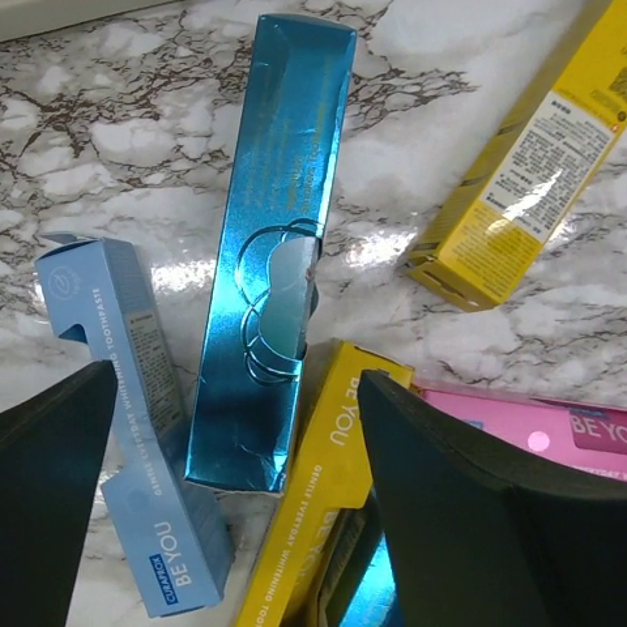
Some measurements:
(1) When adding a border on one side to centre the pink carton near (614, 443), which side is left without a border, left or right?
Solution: Left
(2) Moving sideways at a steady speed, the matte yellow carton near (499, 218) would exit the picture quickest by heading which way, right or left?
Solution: Right
